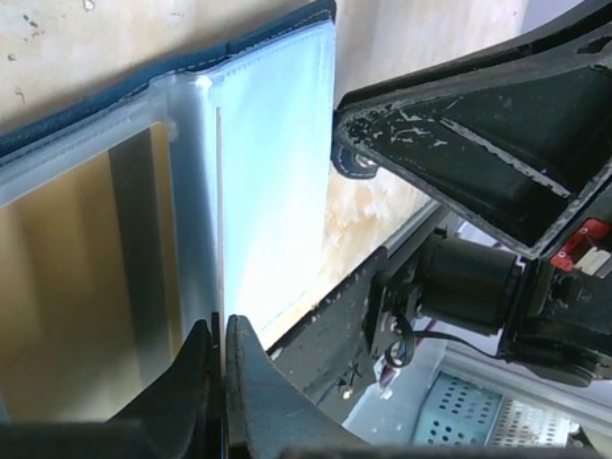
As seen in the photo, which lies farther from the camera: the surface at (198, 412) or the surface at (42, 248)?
the surface at (42, 248)

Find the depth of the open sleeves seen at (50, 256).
roughly 107 millimeters

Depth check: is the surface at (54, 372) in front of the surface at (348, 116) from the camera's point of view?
yes

